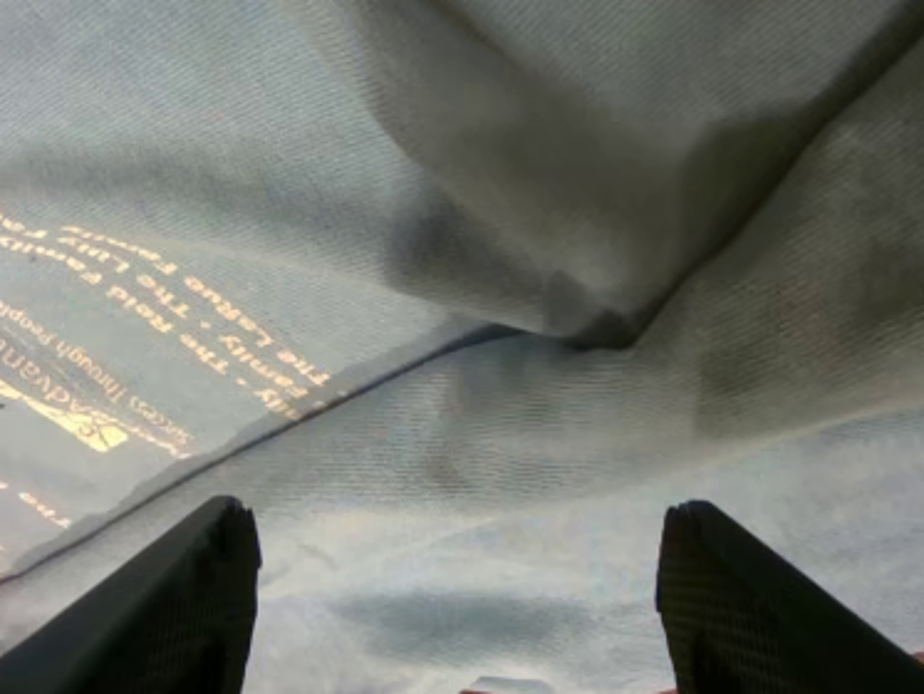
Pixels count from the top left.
- wrist-cam gripper alignment to the grey garment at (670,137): 3.0 cm to the right and 3.8 cm up
- the grey garment forward offset from the fingertips along the approach axis: 3.8 cm
